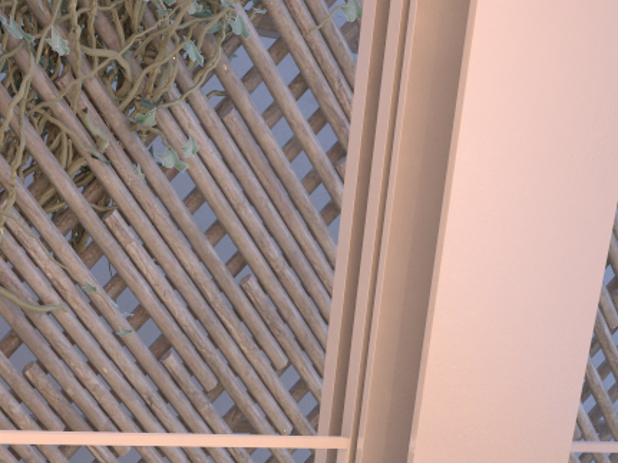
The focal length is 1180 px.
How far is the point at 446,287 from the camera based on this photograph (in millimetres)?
958

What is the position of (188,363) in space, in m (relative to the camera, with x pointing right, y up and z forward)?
(-0.25, -0.25, 2.62)

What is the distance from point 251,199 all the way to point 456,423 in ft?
5.80

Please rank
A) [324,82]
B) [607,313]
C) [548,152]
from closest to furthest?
[548,152] → [324,82] → [607,313]

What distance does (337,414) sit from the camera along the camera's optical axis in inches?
42.3

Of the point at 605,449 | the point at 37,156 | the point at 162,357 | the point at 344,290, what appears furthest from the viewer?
the point at 162,357

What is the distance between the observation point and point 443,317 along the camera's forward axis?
0.96 metres

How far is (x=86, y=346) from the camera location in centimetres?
249

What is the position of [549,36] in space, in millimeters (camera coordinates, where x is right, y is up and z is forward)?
(165, 119, 989)

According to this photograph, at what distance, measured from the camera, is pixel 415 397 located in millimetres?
1042

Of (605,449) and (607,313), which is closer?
(605,449)

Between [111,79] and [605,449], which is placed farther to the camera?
[111,79]

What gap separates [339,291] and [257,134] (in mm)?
1641

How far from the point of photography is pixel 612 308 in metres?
3.28

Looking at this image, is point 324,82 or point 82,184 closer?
point 82,184

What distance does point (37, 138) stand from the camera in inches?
96.1

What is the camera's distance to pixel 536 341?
100 cm

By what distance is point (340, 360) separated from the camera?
1.07m

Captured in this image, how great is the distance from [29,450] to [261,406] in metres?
0.56

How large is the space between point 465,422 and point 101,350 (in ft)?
5.34

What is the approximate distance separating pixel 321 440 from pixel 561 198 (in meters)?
0.25

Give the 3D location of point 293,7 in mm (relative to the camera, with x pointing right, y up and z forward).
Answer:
(-39, 394, 2742)

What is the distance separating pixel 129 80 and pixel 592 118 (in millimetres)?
1603
